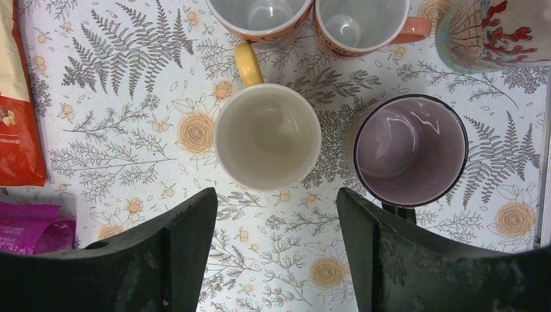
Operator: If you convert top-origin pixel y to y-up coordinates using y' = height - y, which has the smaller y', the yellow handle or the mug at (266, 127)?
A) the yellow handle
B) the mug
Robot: B)
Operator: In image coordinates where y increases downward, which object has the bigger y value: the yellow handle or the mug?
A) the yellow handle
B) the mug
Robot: B)
